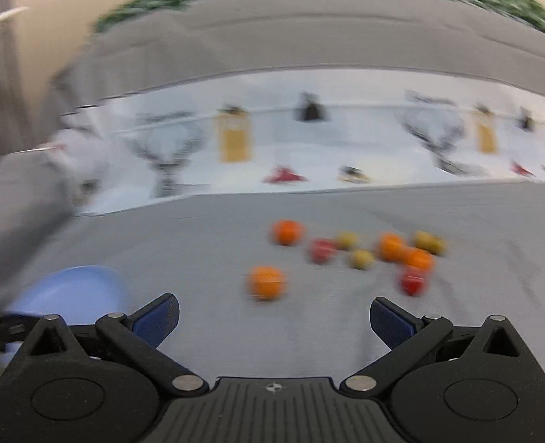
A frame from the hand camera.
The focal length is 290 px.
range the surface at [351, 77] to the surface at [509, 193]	42 centimeters
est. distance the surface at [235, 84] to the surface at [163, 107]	17 centimeters
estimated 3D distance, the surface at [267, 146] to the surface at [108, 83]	43 centimeters
